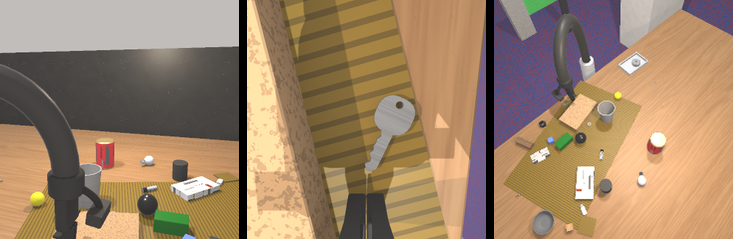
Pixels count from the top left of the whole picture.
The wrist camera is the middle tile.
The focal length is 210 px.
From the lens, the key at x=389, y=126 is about 108 mm away.
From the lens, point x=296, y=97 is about 99 mm away.
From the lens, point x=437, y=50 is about 107 mm away.
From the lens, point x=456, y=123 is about 113 mm away.
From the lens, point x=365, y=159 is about 114 mm away.
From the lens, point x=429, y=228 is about 121 mm away.
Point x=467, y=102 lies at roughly 111 mm from the camera.
